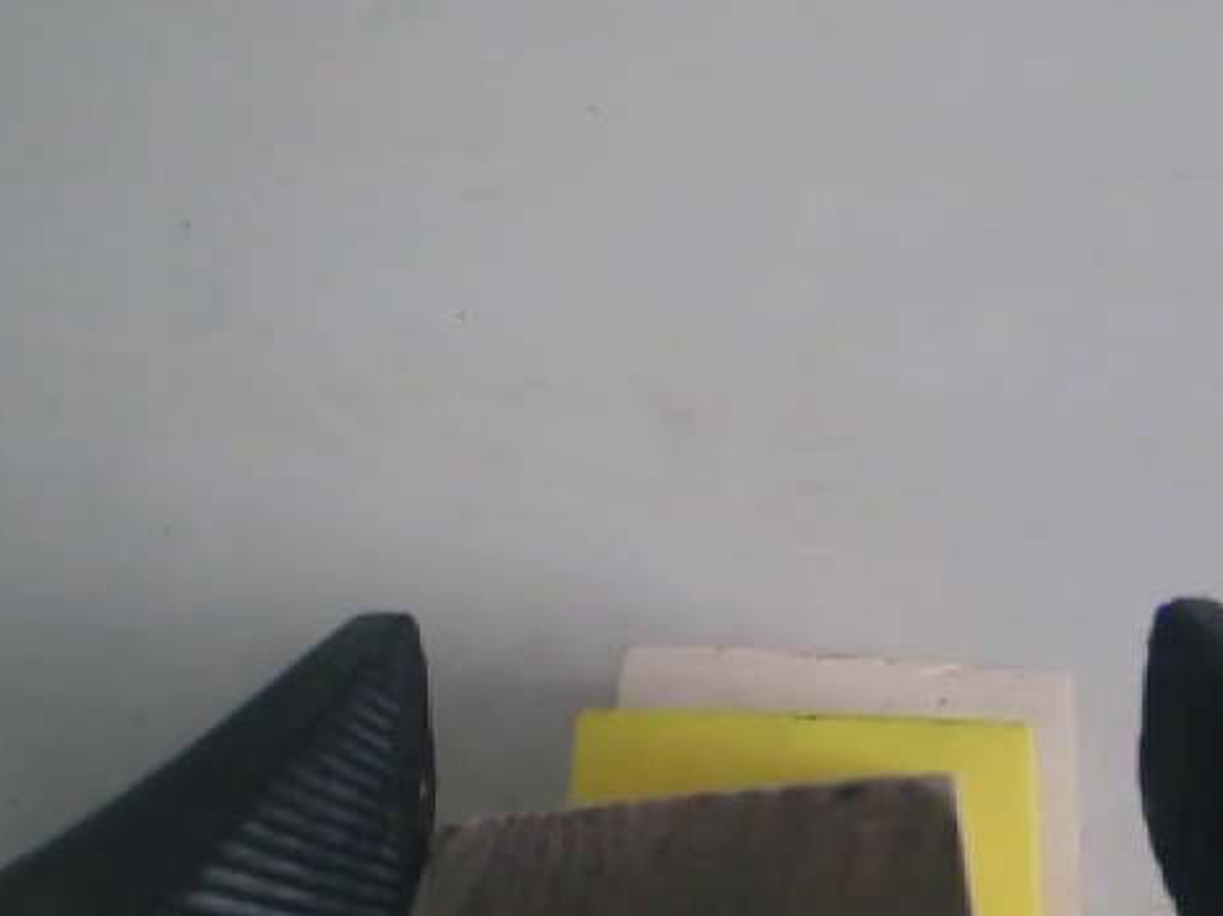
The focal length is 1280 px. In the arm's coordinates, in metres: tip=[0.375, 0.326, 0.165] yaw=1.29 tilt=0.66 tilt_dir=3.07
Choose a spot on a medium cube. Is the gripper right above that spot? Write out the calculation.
Medium cube: at (697, 904)
Going straight down, the gripper lands at: (833, 711)
Gap right in the image ~ -0.008 m
Gap up in the image ~ -0.017 m
Image right, in the arm's axes = (cos(yaw), sin(yaw)) = (cos(1.29), sin(1.29)) = (0.277, 0.961)
Image up, in the arm's axes = (-sin(yaw), cos(yaw)) = (-0.961, 0.277)
Move = gap right * image right + gap up * image up = -0.008 * (0.277, 0.961) + (-0.017) * (-0.961, 0.277) = (0.014, -0.012) m
New position = tip + move = (0.375, 0.326) + (0.014, -0.012) = (0.389, 0.314) m
Distance to move = sqrt(0.014**2 + (-0.012)**2) = 0.018 m
Lined up (within 0.02 m)? 0.018 < 0.02, so yes
